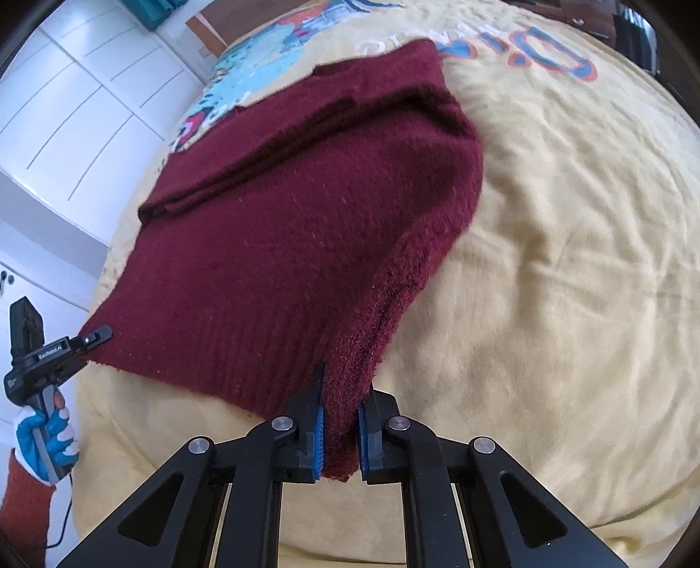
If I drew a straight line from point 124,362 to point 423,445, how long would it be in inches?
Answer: About 12.4 inches.
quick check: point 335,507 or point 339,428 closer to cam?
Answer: Point 339,428.
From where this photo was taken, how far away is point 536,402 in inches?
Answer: About 4.1 inches.
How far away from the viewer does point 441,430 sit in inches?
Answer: About 4.7 inches.
